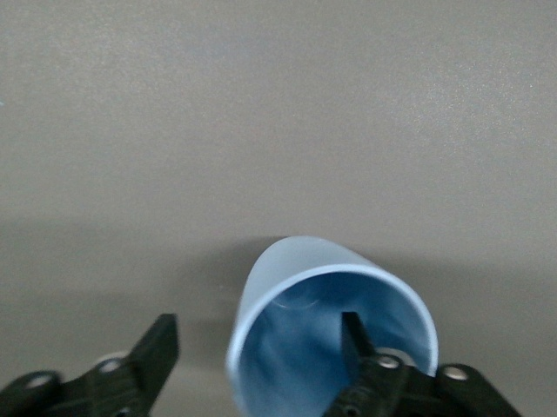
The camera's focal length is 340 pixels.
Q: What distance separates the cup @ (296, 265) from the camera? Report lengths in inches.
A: ~6in
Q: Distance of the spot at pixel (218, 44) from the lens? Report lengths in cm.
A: ~20cm
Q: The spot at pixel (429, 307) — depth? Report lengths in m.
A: ~0.24m
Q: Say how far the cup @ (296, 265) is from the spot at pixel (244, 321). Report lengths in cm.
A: ~3cm
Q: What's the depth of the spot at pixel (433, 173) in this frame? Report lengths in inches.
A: ~9in
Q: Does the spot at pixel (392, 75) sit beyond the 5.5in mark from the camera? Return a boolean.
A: true
